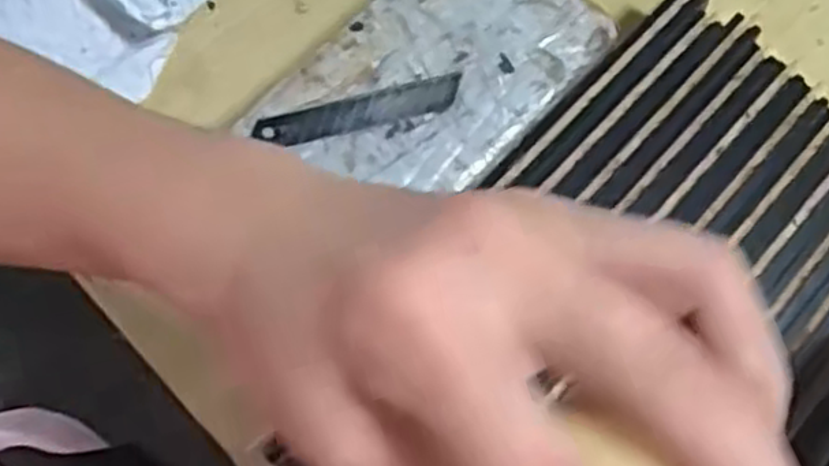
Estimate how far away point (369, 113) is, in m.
0.431
